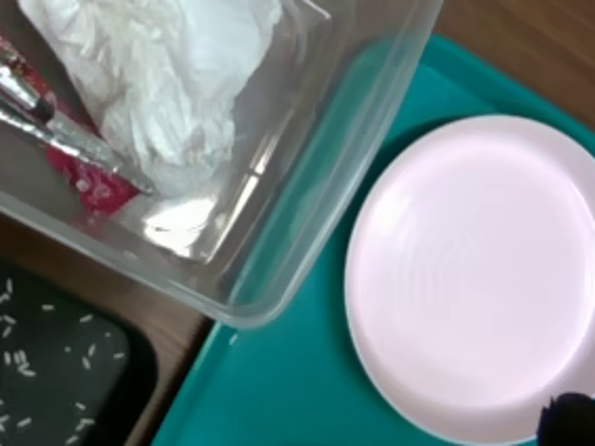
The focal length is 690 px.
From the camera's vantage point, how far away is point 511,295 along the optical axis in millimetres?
425

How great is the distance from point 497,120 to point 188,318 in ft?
0.670

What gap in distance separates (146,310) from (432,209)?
0.564 feet

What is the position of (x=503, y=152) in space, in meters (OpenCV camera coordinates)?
(0.118, -0.042, 0.410)

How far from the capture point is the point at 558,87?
0.436m

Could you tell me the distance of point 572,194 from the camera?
1.395ft

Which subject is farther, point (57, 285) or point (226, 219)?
point (226, 219)

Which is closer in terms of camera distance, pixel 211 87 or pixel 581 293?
pixel 211 87

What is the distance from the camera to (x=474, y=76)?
1.325 feet

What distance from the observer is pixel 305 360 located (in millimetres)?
389

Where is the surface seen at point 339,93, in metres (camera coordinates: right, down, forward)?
(0.022, -0.070, 0.369)

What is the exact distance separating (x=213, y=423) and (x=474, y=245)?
18.1 centimetres

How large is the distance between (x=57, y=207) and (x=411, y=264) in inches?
7.84

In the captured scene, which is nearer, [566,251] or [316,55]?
[316,55]

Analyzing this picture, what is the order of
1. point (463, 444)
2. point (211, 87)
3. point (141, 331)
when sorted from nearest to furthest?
point (211, 87) → point (141, 331) → point (463, 444)

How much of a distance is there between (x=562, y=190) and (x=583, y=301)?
7.0 centimetres

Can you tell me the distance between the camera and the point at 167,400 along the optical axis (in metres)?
0.367

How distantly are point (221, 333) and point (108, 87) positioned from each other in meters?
0.143

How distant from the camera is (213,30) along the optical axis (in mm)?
328

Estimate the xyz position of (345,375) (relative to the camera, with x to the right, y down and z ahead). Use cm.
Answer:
(2.6, 8.5, 39.8)

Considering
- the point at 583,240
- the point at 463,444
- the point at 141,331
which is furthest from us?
the point at 583,240

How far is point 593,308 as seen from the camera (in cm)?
43.9

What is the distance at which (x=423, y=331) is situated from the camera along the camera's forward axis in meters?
0.407
